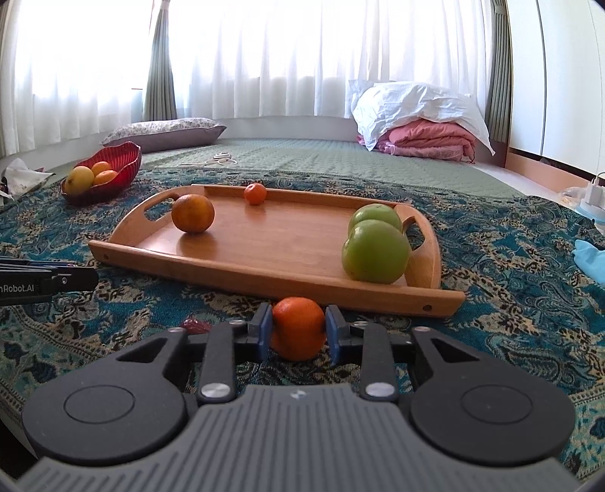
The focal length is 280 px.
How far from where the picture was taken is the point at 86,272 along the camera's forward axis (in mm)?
170

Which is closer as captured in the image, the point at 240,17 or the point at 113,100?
the point at 113,100

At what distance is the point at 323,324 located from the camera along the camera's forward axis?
133 mm

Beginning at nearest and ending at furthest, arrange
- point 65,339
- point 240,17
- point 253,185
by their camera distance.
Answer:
point 65,339, point 253,185, point 240,17

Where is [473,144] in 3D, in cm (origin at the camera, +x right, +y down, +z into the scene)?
(89.6, -49.3, 119.0)

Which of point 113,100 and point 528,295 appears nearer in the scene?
point 528,295

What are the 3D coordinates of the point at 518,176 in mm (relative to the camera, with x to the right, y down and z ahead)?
(1127, -332, 1099)

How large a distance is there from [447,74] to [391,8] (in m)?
0.547

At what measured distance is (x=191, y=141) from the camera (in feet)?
4.365

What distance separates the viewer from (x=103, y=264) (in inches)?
10.33

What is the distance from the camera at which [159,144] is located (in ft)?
4.175

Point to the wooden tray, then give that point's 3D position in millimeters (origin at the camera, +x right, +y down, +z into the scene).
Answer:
[264, 242], at (-38, 2, 315)

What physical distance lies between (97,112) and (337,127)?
1437 mm

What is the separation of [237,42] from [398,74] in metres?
1.031

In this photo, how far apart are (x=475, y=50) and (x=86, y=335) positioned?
2.103m

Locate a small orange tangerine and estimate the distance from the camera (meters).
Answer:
(298,326), 0.129 meters

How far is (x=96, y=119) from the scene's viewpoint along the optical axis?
115.2 centimetres

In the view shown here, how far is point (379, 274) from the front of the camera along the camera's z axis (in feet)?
0.710

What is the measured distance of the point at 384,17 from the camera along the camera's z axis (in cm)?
126.8
